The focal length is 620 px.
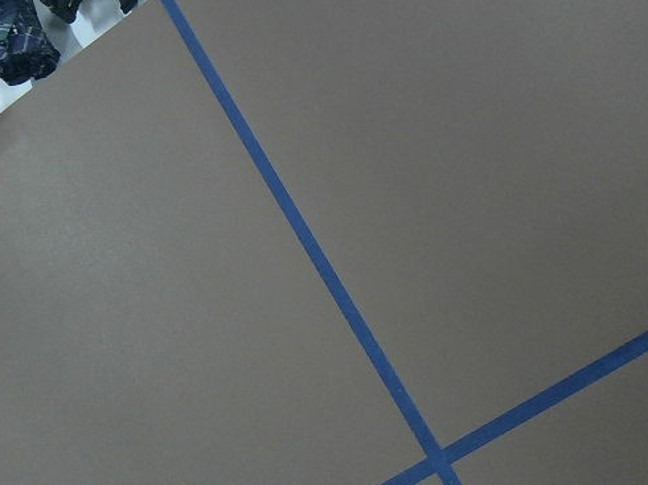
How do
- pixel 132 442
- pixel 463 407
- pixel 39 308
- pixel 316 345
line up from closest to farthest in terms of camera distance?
pixel 463 407
pixel 316 345
pixel 132 442
pixel 39 308

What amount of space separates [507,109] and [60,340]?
0.363 m

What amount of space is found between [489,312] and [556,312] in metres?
0.039

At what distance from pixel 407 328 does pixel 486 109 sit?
0.500ft

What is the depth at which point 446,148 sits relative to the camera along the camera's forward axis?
15.98 inches

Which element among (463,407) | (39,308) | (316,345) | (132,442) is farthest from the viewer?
(39,308)

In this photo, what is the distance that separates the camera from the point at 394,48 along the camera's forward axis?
423 millimetres

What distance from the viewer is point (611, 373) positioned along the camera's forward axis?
365mm

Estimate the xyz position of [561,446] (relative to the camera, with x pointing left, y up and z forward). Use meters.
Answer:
(-0.141, -0.121, 0.367)

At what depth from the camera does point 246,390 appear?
42.3 centimetres

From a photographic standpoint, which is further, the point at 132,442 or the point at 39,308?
the point at 39,308

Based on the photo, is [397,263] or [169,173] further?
[169,173]

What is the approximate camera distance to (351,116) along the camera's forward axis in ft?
1.398

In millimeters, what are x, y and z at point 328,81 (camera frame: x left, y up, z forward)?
(-3, 114, 433)

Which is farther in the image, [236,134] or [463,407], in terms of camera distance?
[236,134]

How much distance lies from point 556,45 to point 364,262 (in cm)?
18.8

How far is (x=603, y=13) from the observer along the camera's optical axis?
0.390 m

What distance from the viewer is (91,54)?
48.9 centimetres

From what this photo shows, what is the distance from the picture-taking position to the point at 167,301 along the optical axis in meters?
0.446

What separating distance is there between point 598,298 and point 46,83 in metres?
0.441

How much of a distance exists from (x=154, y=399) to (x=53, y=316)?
4.17 inches

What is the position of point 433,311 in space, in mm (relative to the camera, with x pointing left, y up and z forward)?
(-70, -44, 396)

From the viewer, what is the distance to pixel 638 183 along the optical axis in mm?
373
